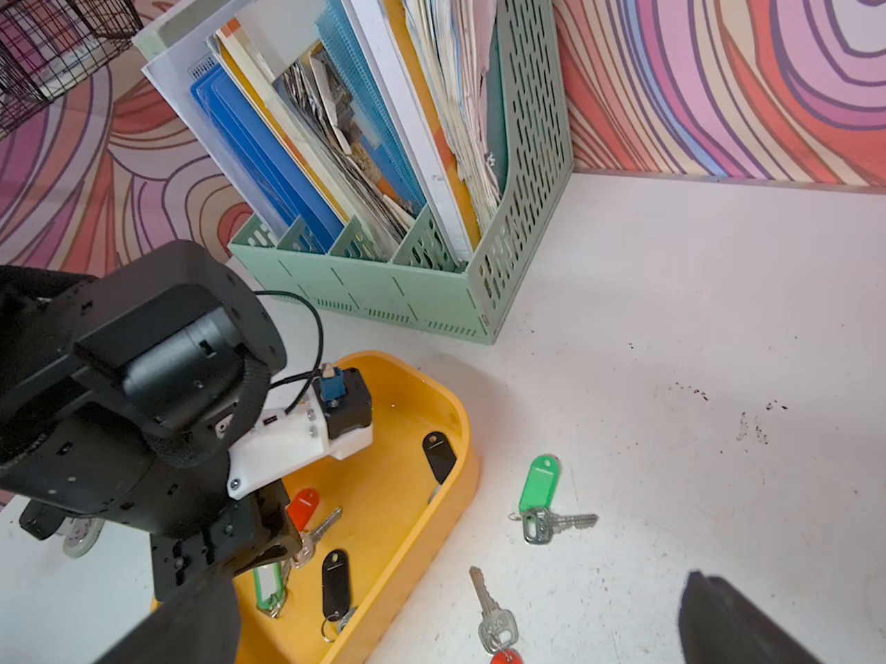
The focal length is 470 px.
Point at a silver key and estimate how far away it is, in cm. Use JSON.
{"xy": [541, 523], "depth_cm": 34.2}
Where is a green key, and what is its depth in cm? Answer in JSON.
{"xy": [541, 480], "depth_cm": 35.9}
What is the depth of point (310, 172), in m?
0.475
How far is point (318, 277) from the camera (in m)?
0.506
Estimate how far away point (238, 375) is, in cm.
22.1
